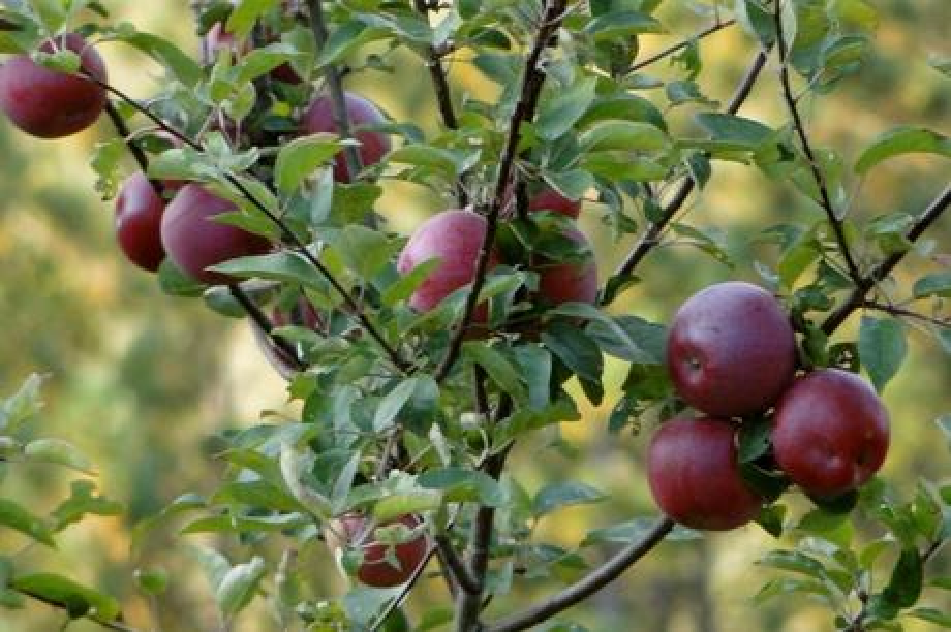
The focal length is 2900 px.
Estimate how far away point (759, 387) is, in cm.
160.4
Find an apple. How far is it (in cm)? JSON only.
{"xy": [730, 350], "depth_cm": 158.7}
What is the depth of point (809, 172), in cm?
159.1
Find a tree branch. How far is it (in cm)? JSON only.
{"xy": [280, 224], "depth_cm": 156.3}
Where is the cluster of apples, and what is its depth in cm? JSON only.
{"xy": [747, 385], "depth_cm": 160.2}
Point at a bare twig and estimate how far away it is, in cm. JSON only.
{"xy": [685, 182], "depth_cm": 173.4}
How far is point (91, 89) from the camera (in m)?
1.83
